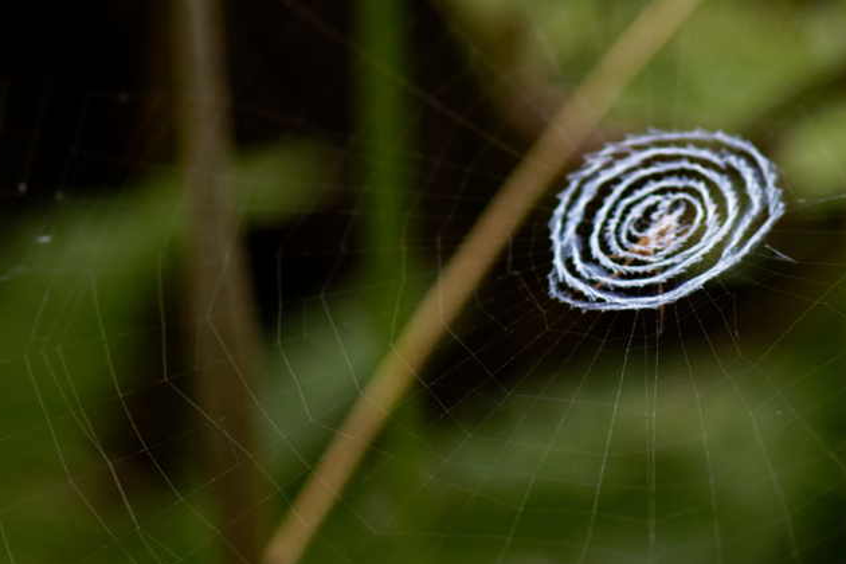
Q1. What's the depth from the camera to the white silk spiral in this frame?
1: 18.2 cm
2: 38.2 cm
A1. 1: 18.2 cm

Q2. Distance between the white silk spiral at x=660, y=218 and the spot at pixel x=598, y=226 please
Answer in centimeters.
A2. 0.9 cm

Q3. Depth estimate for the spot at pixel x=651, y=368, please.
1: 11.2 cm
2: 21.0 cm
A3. 2: 21.0 cm

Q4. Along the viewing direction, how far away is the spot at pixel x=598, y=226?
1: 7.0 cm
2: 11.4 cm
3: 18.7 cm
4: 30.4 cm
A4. 3: 18.7 cm

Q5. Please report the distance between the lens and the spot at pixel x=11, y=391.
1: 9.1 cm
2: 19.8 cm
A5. 2: 19.8 cm

